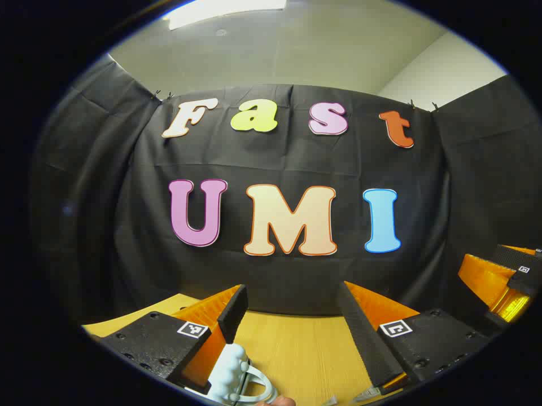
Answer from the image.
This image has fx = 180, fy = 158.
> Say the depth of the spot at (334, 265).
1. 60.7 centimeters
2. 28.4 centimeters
1
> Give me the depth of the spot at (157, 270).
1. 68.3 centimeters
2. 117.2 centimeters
1
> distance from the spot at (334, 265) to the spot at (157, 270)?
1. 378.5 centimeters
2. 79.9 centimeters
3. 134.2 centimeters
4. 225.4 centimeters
2
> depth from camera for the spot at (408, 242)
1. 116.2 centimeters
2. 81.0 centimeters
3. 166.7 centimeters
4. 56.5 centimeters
4
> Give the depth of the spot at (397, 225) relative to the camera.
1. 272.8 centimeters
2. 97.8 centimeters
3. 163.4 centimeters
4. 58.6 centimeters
4
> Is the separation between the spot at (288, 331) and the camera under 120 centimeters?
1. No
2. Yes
2
